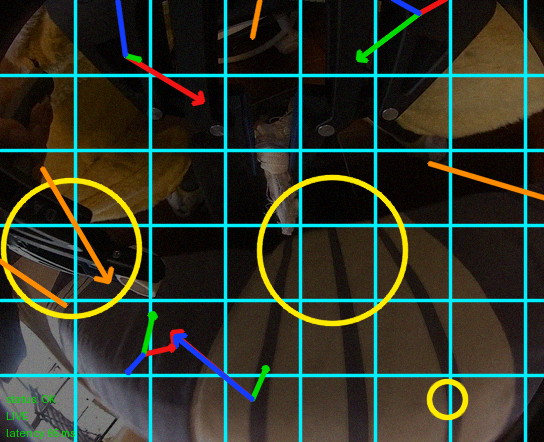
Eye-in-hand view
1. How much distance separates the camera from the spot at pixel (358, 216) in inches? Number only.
9.5
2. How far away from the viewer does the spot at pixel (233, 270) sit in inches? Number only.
9.2
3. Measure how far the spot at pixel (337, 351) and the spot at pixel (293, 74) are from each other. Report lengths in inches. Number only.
19.1
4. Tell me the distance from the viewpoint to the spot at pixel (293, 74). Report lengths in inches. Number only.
14.7
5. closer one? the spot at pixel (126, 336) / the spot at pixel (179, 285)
spot at pixel (126, 336)
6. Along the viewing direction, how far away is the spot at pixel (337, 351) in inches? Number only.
3.9
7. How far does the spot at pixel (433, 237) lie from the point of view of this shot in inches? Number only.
6.1
